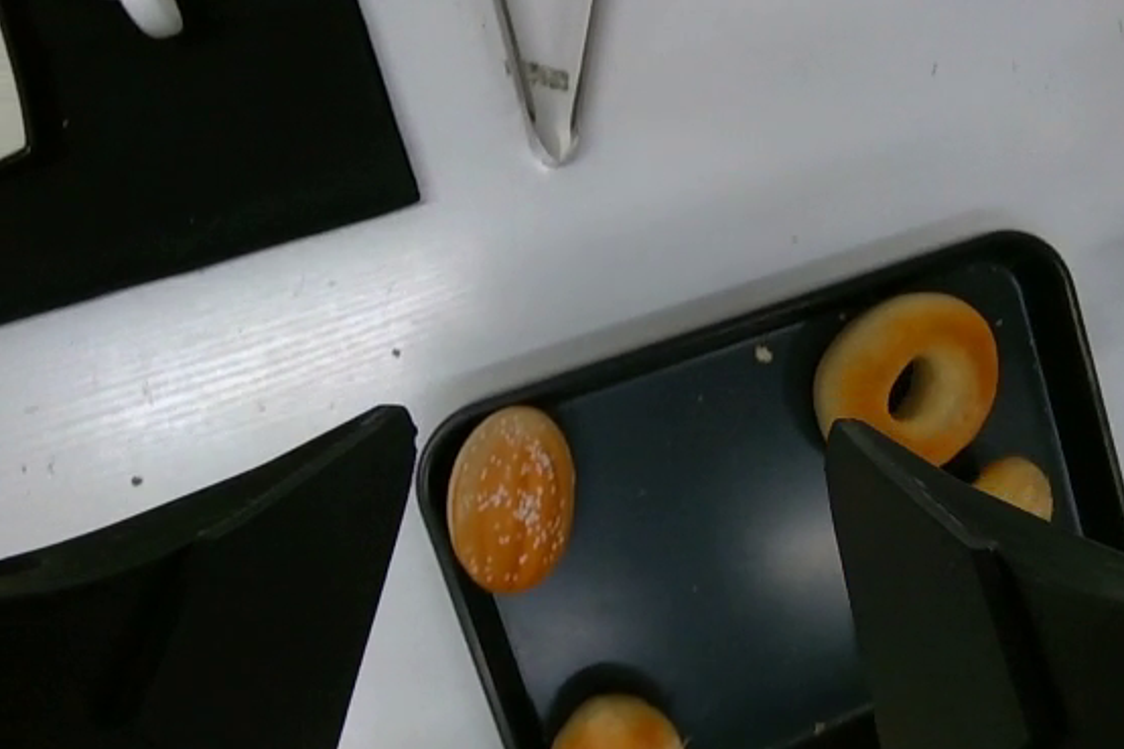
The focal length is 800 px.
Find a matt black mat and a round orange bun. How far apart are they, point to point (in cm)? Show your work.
Matt black mat: pixel (201, 128), depth ~ 33.8 cm
Round orange bun: pixel (510, 498), depth ~ 33.3 cm
Difference across the image ~ 20.5 cm
Depth difference = 33.8 - 33.3 = 0.5 cm
Distance = sqrt(difference across the image**2 + depth difference**2) = sqrt(20.5**2 + 0.5**2) = 20.5 cm
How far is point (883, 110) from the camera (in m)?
0.407
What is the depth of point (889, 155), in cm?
40.9
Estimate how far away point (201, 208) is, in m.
0.340
